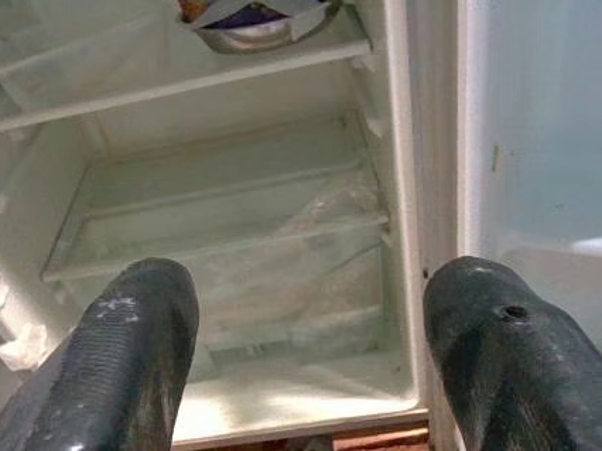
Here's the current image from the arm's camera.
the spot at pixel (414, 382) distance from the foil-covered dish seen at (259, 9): 0.423 metres
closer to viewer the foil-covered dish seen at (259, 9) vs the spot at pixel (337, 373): the foil-covered dish seen at (259, 9)
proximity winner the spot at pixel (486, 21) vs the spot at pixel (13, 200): the spot at pixel (486, 21)
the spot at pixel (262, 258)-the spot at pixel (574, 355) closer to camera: the spot at pixel (574, 355)
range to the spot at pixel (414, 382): 0.644 metres
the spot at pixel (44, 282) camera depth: 0.596 metres
